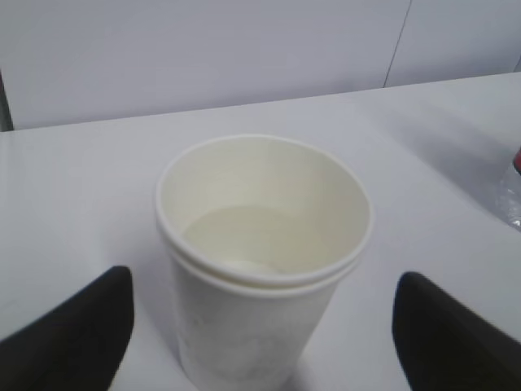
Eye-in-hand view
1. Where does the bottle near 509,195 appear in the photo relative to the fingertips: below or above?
above
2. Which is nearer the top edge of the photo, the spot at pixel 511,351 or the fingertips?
the fingertips
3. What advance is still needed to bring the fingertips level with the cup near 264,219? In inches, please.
2.2
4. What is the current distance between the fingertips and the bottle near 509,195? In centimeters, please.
24.4
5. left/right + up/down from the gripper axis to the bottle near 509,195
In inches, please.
right by 6.9 / down by 1.6
